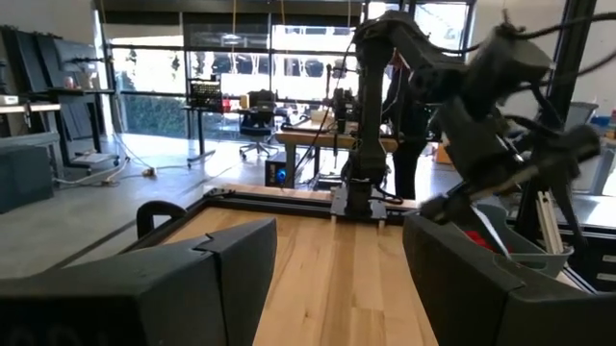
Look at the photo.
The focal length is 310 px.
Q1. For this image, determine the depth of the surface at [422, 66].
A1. The depth is 0.43 meters.

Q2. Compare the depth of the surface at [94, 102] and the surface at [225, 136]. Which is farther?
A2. My answer is the surface at [225, 136].

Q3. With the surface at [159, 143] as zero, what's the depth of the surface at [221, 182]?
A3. Estimated -1.15 meters.

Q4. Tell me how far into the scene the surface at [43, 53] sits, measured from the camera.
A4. About 3.64 meters from the camera.

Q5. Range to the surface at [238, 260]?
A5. I'd say 0.07 meters.

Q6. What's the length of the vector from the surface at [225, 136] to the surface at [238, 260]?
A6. Somewhere around 4.81 meters.

